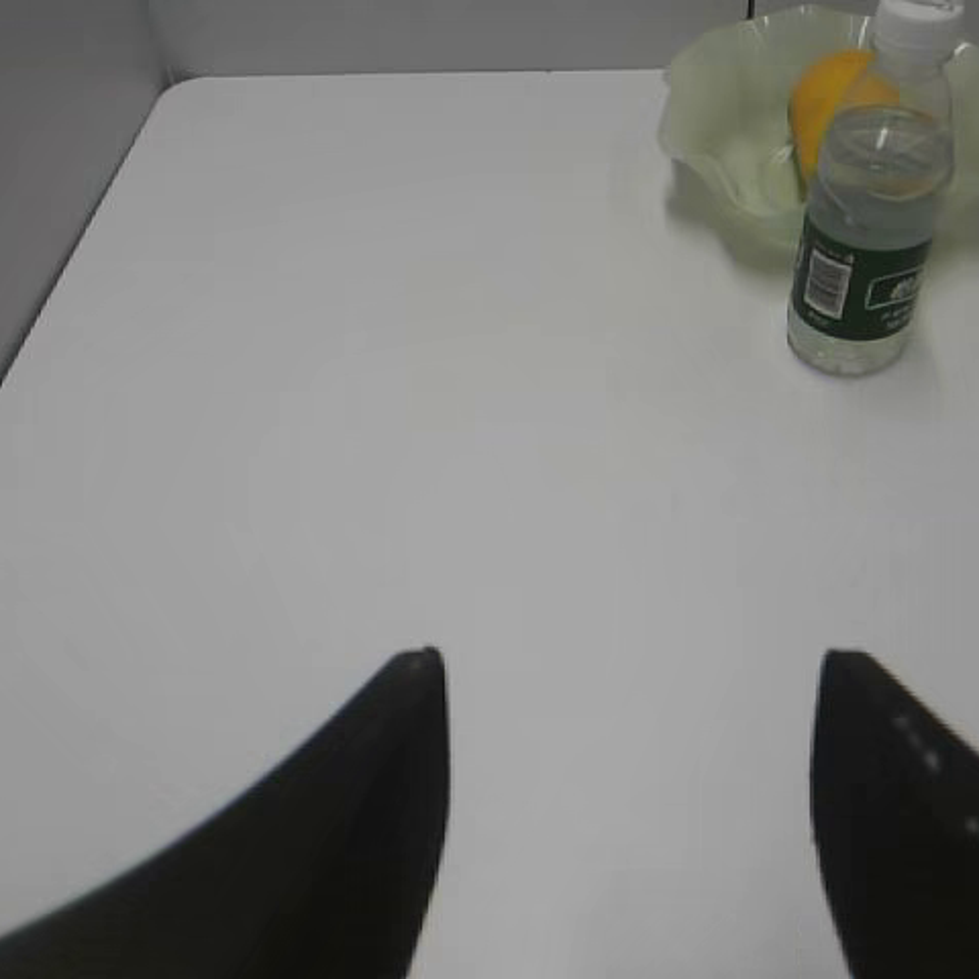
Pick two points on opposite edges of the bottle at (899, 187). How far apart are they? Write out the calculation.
Real size ≈ 5.3 cm
Edge pixels: (819, 166), (943, 199)
Apparent size = √((943 - 819)² + (199 - 166)²) = 128 px
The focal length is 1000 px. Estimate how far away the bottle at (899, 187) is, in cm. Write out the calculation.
Distance from the camera = focal length · real size / apparent size = 1000 · 5.3 / 128 = 41.4 cm
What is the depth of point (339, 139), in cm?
63.3
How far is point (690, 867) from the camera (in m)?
0.331
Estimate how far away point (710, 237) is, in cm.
56.1
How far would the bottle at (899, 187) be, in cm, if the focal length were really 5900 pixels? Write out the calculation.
Distance from the camera = focal length · real size / apparent size = 5900 · 5.3 / 128 = 244.3 cm
